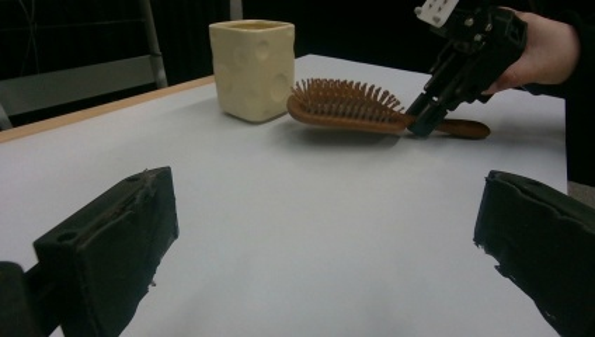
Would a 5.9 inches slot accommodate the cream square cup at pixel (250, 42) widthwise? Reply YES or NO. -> YES.
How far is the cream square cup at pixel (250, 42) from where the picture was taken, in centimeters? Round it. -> 33 centimeters.
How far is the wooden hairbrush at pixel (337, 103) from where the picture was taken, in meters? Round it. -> 0.33 meters.
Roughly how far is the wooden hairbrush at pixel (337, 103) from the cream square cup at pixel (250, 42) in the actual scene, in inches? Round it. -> 4 inches.
